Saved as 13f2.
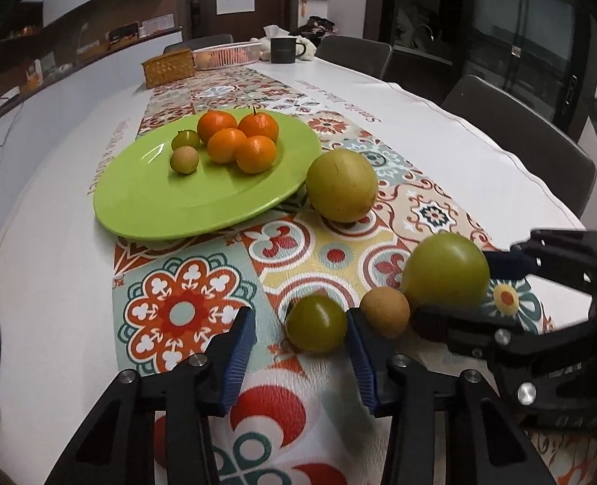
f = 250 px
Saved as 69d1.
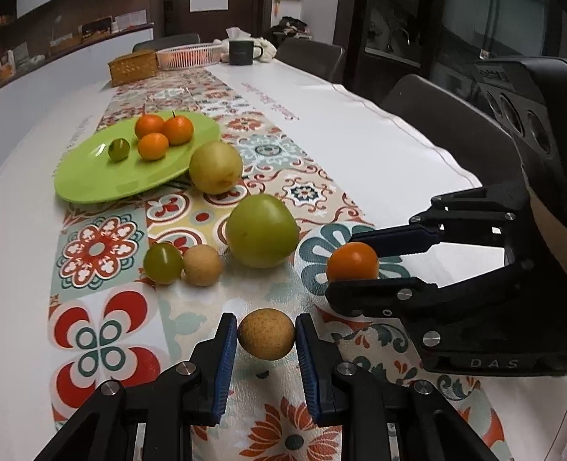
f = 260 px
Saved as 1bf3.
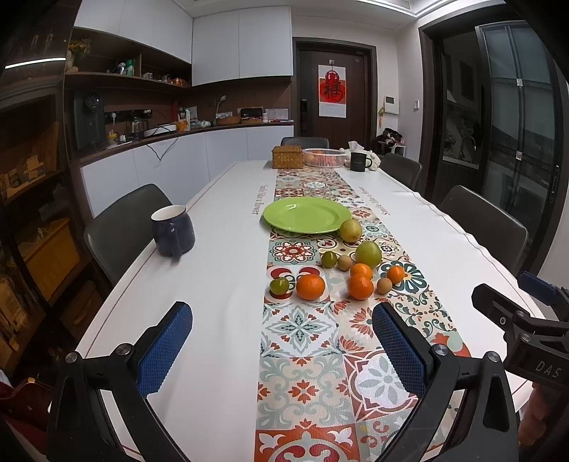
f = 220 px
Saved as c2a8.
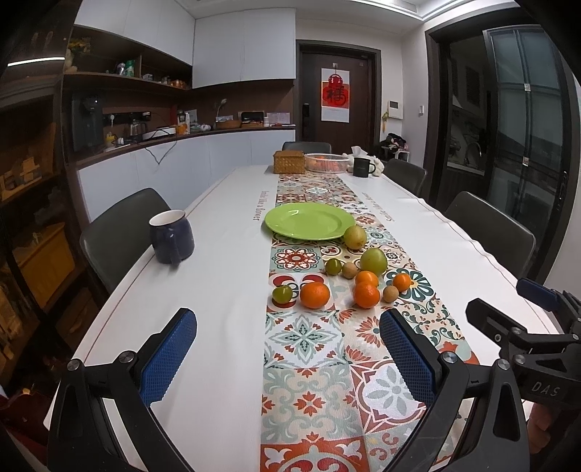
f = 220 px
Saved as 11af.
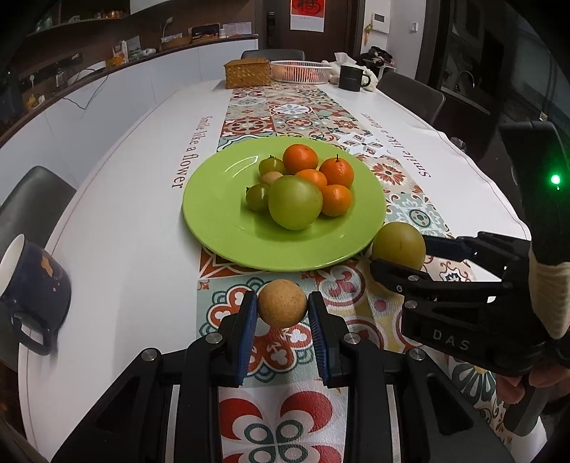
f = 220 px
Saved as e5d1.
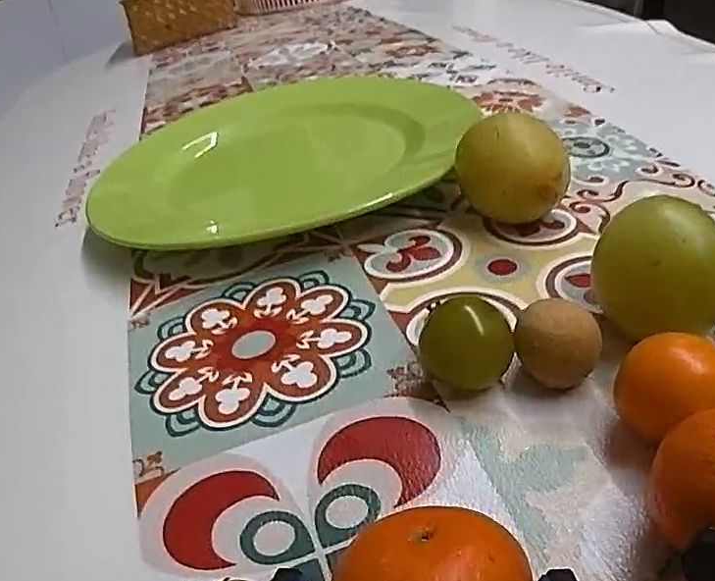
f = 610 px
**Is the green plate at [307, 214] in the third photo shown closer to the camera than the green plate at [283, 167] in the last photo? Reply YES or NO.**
NO

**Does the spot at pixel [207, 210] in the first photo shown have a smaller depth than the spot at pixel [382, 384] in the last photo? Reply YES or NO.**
YES

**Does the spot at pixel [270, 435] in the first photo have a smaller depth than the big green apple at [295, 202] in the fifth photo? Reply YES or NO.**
YES

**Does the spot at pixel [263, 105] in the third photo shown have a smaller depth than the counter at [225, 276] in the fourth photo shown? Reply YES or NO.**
NO

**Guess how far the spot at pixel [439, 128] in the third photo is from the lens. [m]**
1.480

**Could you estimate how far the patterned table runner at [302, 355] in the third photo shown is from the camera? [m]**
0.237

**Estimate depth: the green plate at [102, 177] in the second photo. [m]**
0.242

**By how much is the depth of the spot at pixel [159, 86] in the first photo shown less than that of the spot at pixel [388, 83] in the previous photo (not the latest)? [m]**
0.104

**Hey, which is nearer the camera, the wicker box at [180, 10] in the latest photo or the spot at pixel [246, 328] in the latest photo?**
spot at pixel [246, 328] in the latest photo

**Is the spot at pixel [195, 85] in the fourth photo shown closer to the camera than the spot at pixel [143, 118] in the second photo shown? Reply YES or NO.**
NO

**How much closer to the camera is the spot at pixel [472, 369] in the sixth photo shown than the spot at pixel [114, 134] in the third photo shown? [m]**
0.868

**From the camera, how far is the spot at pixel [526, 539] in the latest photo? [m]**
0.138

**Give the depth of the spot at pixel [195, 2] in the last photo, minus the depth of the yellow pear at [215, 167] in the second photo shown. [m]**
0.600

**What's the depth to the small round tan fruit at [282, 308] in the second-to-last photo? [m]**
0.111

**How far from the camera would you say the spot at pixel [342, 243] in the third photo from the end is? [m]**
0.479

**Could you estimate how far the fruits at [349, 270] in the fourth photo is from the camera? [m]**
0.361

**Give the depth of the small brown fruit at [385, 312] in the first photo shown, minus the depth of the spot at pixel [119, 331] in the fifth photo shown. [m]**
-0.037

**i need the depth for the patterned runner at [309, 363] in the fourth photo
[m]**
0.235

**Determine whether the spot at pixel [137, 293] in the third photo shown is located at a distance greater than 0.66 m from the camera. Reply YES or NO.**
NO

